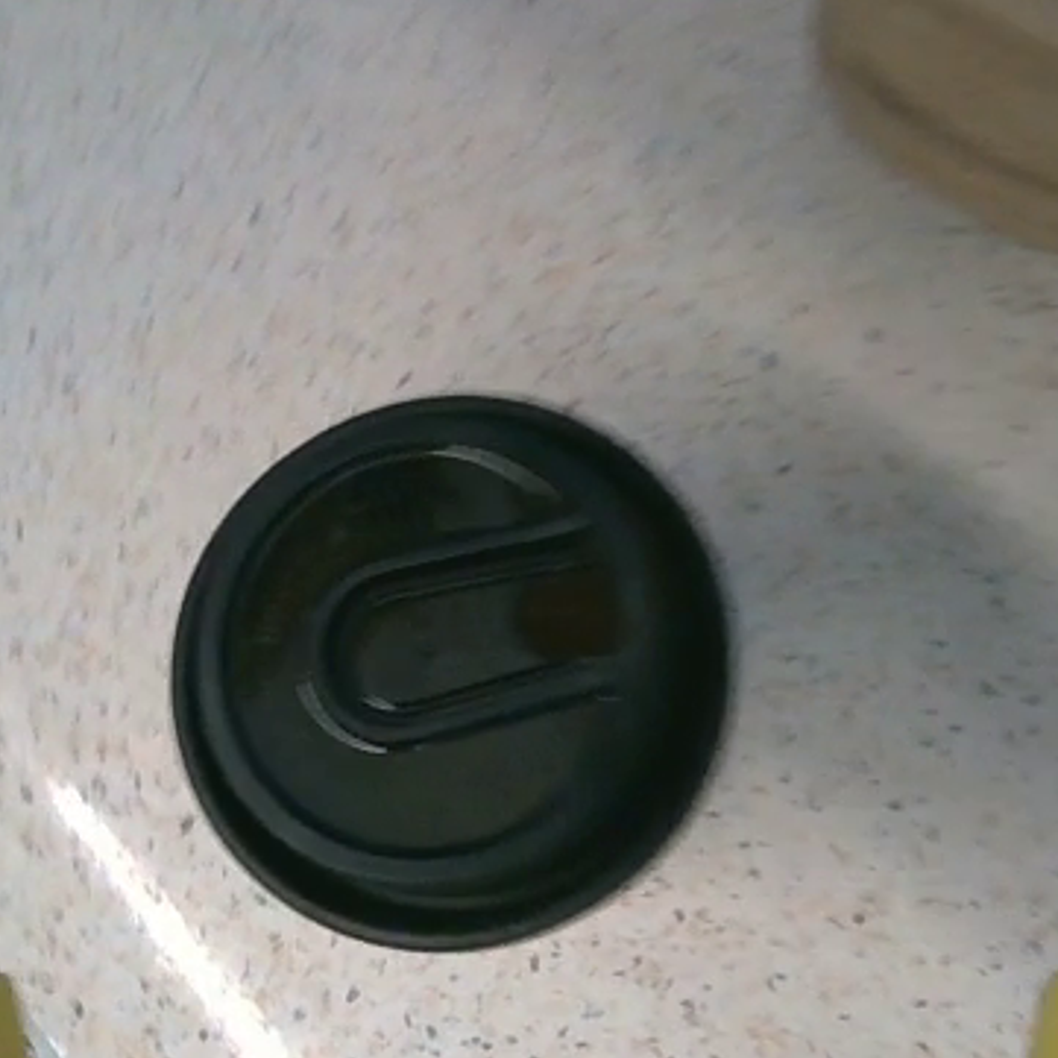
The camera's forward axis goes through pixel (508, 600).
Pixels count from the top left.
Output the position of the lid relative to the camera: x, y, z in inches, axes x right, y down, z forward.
(-0.3, 0.3, 6.7)
